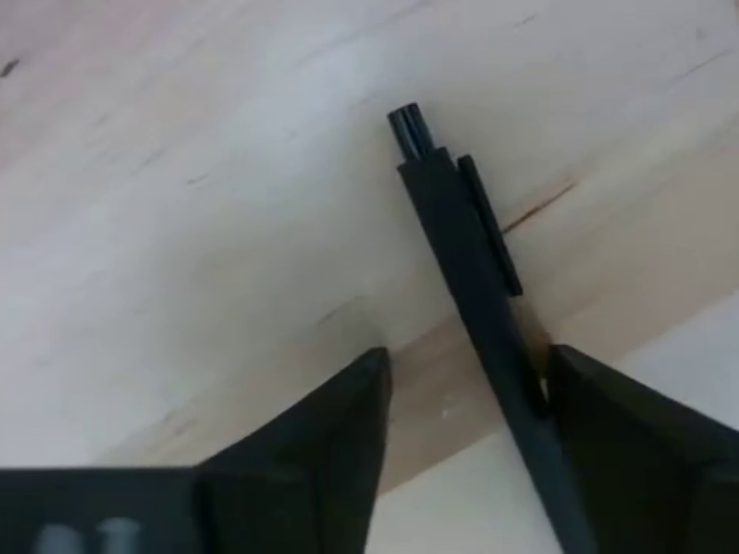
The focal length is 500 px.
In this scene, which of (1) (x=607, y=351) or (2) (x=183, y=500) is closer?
(2) (x=183, y=500)

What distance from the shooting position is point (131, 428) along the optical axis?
0.367ft

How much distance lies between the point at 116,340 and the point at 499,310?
0.256 feet

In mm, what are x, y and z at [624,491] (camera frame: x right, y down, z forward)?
(38, 32, 70)

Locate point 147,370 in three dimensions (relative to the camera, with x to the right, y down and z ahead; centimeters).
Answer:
(-4.6, 1.9, 10.8)

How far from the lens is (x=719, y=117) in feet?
0.295

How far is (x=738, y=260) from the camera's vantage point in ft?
0.316

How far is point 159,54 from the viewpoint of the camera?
0.093 meters

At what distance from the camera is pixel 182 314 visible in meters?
0.105

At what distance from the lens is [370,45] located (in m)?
0.090

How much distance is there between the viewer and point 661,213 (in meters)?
0.095

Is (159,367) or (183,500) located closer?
(183,500)

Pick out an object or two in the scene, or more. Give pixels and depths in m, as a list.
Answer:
- black pen (464,263): 0.096 m

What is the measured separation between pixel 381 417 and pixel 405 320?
20 millimetres

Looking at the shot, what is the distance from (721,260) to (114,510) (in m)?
0.111

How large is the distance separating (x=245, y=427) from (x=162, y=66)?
0.073m

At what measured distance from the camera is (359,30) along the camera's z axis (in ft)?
0.295
